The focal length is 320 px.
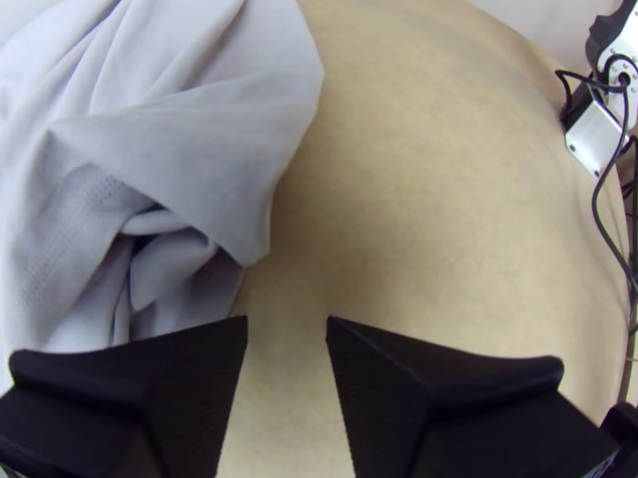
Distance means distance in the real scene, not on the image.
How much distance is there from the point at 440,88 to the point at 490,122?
1.85 inches

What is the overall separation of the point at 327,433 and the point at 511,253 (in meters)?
0.135

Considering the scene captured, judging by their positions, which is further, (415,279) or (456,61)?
(456,61)

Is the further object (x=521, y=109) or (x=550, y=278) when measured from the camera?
(x=521, y=109)

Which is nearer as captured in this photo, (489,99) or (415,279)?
(415,279)

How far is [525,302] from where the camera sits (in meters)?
0.144

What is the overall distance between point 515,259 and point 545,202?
0.068 metres

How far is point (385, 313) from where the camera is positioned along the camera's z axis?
131mm

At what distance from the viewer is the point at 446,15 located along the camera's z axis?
1.007 ft

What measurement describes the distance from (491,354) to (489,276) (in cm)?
4.1

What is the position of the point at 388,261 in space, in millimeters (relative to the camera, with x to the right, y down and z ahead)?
(32, 10, 141)

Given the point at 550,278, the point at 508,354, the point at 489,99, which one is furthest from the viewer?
the point at 489,99

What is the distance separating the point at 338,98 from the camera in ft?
0.607

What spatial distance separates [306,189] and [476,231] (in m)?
0.095

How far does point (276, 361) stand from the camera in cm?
11.5

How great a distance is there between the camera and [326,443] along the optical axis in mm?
104

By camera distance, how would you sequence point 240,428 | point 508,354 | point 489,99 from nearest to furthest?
1. point 240,428
2. point 508,354
3. point 489,99

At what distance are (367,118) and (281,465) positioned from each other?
0.609 ft

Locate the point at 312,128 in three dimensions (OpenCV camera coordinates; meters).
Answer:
(-0.003, -0.062, 0.169)

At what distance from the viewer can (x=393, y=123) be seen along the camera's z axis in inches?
7.17

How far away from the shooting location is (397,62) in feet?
0.719

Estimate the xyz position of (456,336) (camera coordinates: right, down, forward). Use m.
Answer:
(0.065, 0.044, 0.131)

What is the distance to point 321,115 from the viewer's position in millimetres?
175
